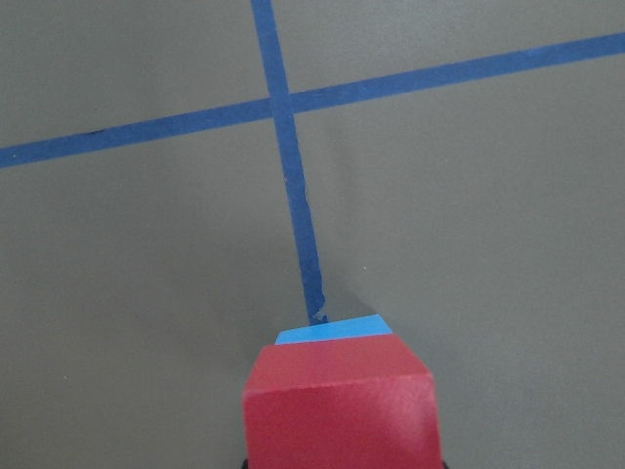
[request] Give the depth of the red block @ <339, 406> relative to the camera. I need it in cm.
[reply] 12.4 cm.
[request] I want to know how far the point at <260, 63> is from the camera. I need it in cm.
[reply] 22.0 cm.
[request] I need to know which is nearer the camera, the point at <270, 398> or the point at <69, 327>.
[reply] The point at <270, 398>.
